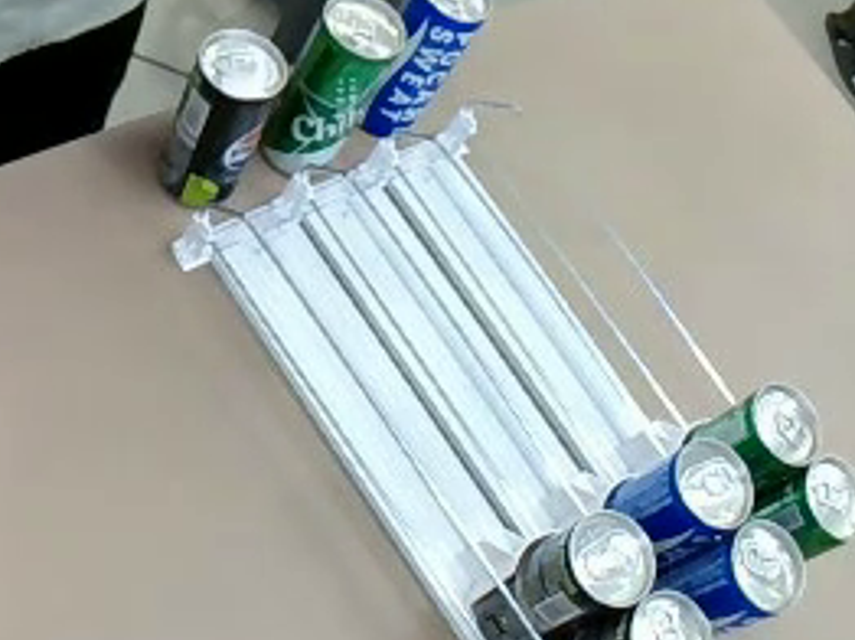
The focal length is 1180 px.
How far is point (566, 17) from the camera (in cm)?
94.5
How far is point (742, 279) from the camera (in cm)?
89.1
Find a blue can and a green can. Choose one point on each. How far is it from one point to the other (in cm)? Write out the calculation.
Blue can: at (693, 497), depth ≈ 60.0 cm
Green can: at (823, 507), depth ≈ 63.1 cm
Difference across the image ≈ 9.2 cm
Depth difference = 63.1 − 60.0 = 3.1 cm
Total distance = √(difference across the image² + depth difference²) = √(9.2² + 3.1²) = 9.7 cm
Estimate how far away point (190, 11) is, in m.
2.00
